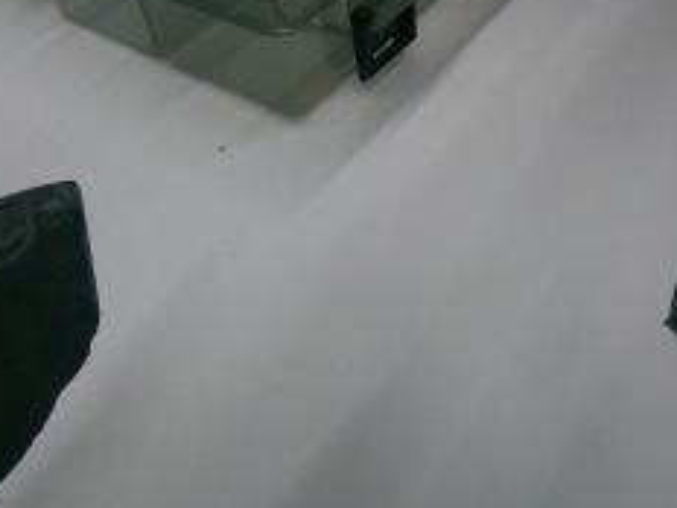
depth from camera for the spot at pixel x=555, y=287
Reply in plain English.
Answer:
Looking through the camera, the spot at pixel x=555, y=287 is about 15.2 centimetres away.
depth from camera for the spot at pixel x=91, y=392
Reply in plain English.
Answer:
Looking through the camera, the spot at pixel x=91, y=392 is about 14.5 centimetres away.
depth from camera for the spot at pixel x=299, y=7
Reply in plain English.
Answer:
Looking through the camera, the spot at pixel x=299, y=7 is about 16.6 centimetres away.
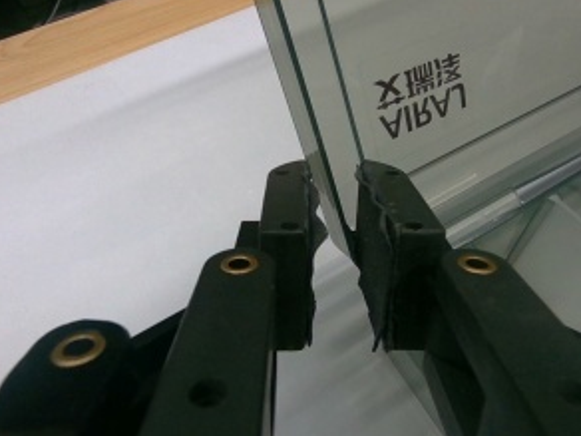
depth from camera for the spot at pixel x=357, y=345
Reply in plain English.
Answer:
Looking through the camera, the spot at pixel x=357, y=345 is about 13.0 centimetres away.
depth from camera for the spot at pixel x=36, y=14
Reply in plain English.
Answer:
Looking through the camera, the spot at pixel x=36, y=14 is about 150.3 centimetres away.
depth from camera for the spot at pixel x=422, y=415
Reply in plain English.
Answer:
Looking through the camera, the spot at pixel x=422, y=415 is about 11.7 centimetres away.
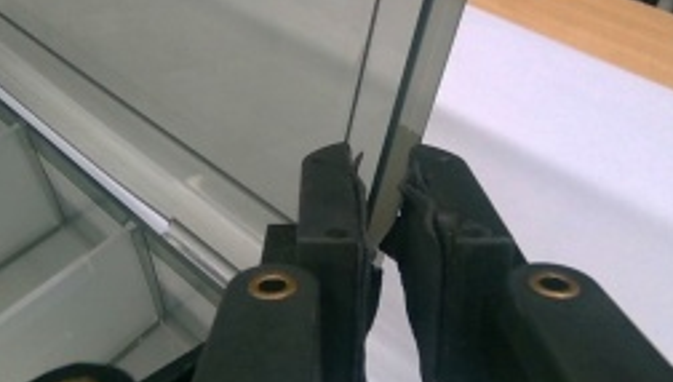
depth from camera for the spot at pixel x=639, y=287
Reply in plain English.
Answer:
Looking through the camera, the spot at pixel x=639, y=287 is about 17.4 centimetres away.
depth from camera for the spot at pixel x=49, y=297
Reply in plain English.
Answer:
Looking through the camera, the spot at pixel x=49, y=297 is about 12.0 centimetres away.
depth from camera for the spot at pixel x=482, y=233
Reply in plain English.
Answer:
Looking through the camera, the spot at pixel x=482, y=233 is about 7.7 centimetres away.
